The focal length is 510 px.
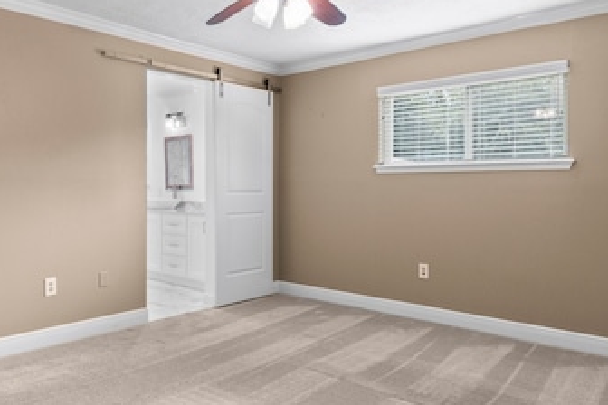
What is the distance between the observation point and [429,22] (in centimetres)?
394

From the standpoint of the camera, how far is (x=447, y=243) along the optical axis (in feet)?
14.2

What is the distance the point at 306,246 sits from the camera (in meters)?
5.21

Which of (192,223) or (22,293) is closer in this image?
(22,293)

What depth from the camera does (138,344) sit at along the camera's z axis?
3.54 m

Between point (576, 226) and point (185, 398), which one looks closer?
point (185, 398)

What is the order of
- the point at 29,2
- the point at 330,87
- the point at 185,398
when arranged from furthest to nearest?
the point at 330,87, the point at 29,2, the point at 185,398

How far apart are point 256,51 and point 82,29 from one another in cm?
161

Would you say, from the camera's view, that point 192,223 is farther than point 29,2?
Yes

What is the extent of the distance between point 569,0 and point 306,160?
253 centimetres

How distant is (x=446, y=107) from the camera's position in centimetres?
434

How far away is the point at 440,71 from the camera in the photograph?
4325 millimetres

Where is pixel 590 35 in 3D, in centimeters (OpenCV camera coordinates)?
(192, -115, 369)

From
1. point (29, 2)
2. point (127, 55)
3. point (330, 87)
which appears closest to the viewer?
point (29, 2)

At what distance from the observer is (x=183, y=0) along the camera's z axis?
333cm

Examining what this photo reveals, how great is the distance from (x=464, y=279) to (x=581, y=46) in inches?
74.0

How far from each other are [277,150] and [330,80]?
92cm

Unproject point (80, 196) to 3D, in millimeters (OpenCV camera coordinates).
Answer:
(-1667, -48, 3637)

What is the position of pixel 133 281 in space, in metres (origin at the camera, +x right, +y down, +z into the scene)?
(-1.39, 0.63, 4.01)

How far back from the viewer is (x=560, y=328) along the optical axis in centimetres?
385

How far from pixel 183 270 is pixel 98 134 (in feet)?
7.52

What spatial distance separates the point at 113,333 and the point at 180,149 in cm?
285

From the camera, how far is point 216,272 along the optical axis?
4712 mm
